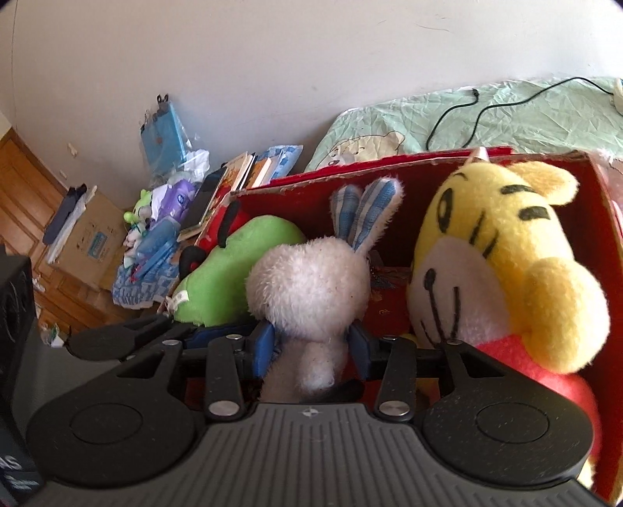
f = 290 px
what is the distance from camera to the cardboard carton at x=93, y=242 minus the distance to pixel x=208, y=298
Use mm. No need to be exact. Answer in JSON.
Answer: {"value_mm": 744}
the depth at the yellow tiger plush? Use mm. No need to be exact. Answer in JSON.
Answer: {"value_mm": 95}
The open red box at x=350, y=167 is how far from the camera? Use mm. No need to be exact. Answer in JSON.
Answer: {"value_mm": 199}
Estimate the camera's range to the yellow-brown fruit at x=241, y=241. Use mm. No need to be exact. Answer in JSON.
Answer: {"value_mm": null}
